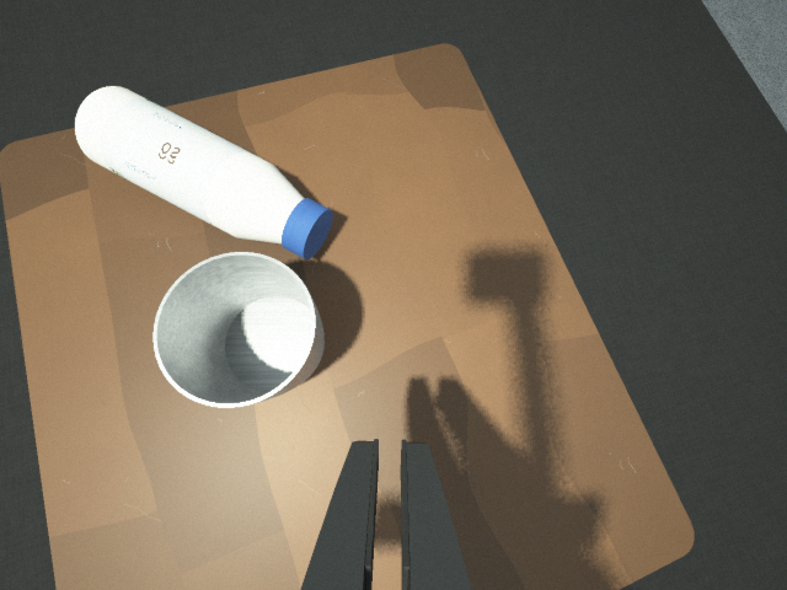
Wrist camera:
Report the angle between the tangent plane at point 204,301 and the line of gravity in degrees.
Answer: 3
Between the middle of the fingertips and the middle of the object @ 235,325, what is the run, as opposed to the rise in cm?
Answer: 7
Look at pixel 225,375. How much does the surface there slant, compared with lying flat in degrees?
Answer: 85
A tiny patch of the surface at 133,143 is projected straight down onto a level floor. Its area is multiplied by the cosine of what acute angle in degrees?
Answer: 24
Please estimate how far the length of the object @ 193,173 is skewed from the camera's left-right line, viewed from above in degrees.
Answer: 28
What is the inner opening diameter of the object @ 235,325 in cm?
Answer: 6
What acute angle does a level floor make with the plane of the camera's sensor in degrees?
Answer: 15
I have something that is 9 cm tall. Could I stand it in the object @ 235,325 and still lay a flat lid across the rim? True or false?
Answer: False.
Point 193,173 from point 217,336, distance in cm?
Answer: 8
